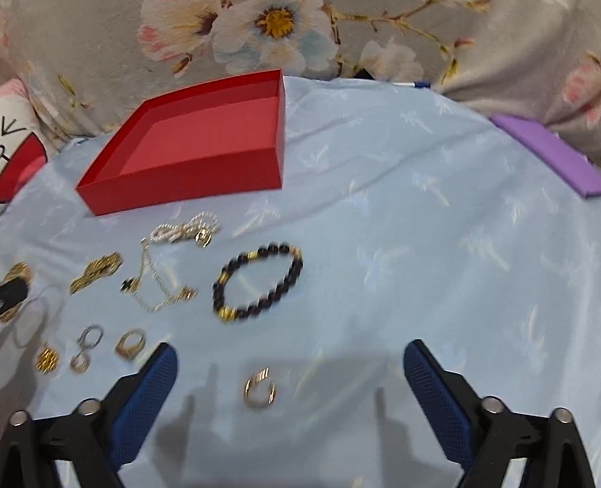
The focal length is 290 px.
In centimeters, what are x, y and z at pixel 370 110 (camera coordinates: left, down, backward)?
(-10.0, -19.2, -37.7)

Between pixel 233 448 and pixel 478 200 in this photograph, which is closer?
pixel 233 448

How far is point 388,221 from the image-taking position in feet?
0.778

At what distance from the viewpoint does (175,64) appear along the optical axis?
45.4 centimetres

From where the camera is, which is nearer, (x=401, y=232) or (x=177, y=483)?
(x=177, y=483)

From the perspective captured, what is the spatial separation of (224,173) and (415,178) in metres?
0.191

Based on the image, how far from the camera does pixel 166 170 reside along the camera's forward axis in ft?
0.838

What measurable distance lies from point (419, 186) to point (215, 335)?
0.233 metres

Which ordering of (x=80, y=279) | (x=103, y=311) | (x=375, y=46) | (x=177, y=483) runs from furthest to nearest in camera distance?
1. (x=375, y=46)
2. (x=80, y=279)
3. (x=103, y=311)
4. (x=177, y=483)

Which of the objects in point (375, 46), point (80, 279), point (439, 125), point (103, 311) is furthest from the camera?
point (375, 46)

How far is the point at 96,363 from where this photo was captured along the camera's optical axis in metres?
0.155

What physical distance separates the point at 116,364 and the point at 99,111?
2.037ft

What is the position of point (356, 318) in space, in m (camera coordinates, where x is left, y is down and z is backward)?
(-0.035, 0.046, -0.174)

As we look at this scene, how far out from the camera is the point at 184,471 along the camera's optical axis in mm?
107

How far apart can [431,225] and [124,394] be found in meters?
0.241

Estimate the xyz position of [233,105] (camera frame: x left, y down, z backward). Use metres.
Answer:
(0.106, -0.228, -0.427)

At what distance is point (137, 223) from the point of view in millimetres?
269

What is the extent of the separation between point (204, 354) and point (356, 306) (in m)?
0.100

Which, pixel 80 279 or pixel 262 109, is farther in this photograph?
pixel 262 109

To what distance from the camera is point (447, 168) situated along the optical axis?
0.297m

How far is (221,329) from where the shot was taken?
174 millimetres

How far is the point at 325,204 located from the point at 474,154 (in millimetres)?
235

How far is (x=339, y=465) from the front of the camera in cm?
11.0
